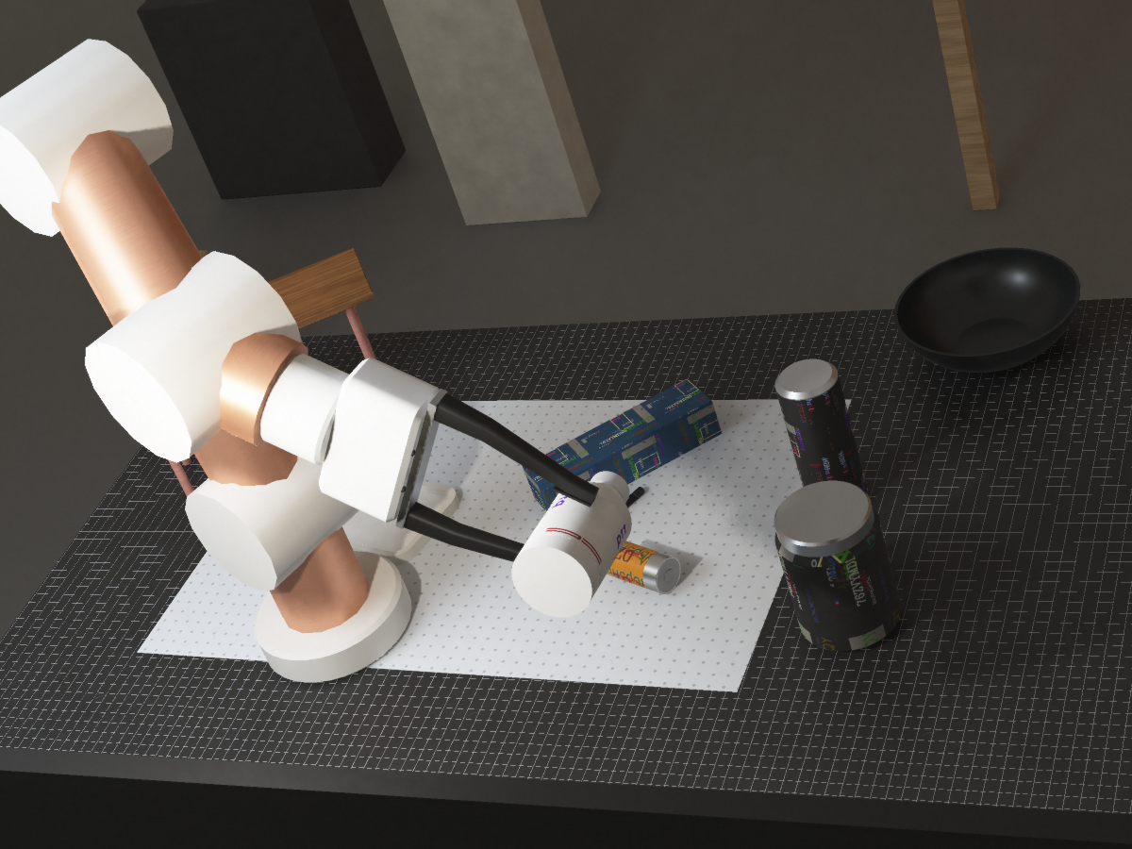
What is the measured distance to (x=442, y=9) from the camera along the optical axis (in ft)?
11.869

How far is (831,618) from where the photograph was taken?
60.31 inches

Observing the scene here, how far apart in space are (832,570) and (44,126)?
67.1cm

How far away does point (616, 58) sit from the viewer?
4342 mm

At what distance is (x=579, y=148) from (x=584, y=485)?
2.506 meters

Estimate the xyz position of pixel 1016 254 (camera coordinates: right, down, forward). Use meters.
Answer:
(0.420, -0.159, 1.843)

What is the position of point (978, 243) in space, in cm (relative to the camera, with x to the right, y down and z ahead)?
(70.4, -30.8, 337.3)

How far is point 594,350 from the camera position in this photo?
1.999 m

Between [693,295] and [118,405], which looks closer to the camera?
[118,405]

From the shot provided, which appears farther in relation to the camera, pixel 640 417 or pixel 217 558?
pixel 640 417

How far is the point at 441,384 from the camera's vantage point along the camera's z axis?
2.030 metres

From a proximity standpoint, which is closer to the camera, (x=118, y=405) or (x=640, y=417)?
(x=118, y=405)

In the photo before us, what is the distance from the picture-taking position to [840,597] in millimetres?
1517

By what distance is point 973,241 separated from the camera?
3.384 m

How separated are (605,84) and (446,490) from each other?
2.531m

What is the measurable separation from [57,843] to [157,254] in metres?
0.424

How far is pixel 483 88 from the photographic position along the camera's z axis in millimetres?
3702
